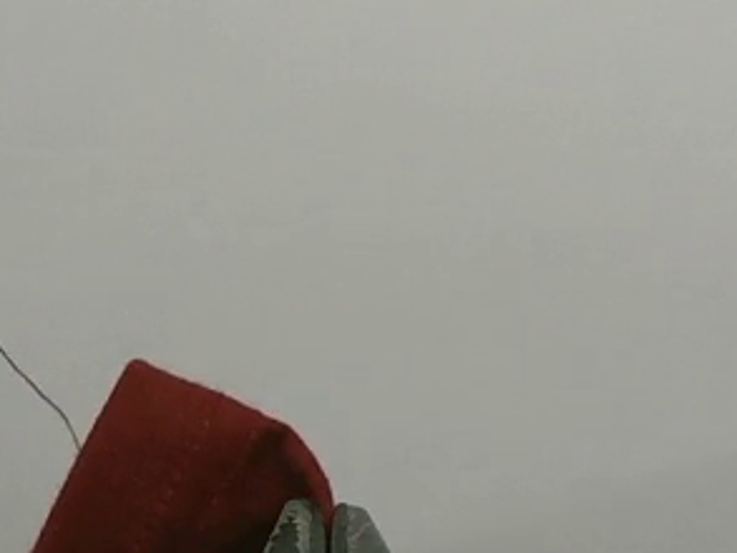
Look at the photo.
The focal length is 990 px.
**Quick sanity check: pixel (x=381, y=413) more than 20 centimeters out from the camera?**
yes

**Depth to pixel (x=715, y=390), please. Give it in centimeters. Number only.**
46.9

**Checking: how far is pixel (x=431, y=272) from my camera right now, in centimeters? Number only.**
50.2

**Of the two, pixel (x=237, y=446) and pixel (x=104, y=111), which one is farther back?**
pixel (x=104, y=111)

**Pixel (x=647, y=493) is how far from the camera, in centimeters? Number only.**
48.3

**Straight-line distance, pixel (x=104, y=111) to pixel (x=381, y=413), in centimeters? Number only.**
22.3

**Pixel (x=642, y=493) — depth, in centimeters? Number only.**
48.3

